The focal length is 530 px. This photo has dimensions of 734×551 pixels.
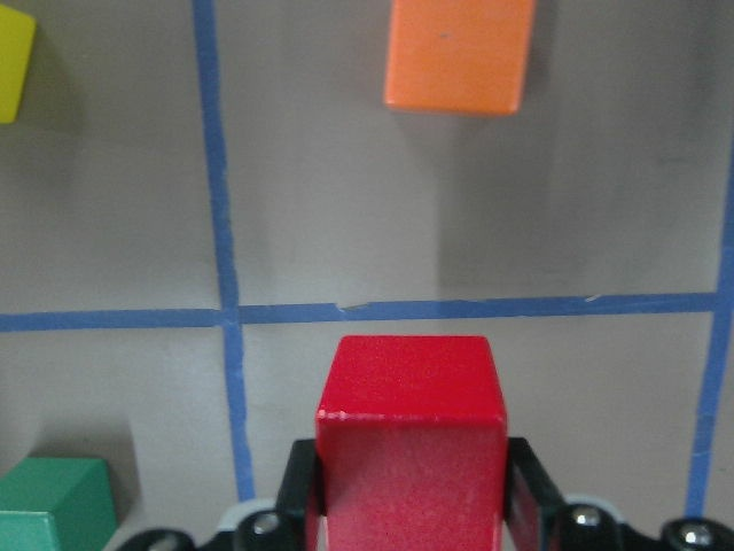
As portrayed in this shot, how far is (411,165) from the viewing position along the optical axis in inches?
9.80

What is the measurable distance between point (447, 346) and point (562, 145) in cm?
12.9

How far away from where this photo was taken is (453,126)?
24.3 cm

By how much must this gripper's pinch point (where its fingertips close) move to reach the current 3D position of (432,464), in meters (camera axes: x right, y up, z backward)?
(0.004, 0.011, 0.025)

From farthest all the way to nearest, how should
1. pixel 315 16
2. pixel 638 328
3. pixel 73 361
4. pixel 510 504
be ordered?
1. pixel 73 361
2. pixel 638 328
3. pixel 315 16
4. pixel 510 504

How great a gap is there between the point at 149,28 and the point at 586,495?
1.055 feet

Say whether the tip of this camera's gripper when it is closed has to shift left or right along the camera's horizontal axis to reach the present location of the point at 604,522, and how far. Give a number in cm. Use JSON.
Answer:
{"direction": "right", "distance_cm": 3.6}

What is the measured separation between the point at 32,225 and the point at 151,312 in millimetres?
73

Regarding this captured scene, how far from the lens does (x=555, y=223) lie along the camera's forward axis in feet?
0.827

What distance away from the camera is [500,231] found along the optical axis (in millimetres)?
254

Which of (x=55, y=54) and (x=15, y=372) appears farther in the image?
(x=15, y=372)

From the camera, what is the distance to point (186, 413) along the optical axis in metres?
0.288

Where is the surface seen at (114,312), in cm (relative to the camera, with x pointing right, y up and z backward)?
(-13.5, -2.1, -27.5)

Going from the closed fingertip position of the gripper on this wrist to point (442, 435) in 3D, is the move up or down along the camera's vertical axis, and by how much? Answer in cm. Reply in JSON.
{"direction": "up", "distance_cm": 1.9}

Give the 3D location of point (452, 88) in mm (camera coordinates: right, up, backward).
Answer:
(29, 67, -194)

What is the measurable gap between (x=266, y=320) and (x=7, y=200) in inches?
5.59

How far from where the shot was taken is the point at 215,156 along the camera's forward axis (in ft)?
0.829

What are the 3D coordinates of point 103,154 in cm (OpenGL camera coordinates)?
(-13.0, 5.7, -25.5)

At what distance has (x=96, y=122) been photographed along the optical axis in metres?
0.251

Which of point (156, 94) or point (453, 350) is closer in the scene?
point (453, 350)

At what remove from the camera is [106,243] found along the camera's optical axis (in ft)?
0.874

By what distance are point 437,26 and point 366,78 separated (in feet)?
0.189

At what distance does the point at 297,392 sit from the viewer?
28.1 cm

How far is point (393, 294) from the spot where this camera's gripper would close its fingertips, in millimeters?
116

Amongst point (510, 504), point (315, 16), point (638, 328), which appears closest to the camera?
point (510, 504)

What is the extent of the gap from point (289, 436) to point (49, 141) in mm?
191
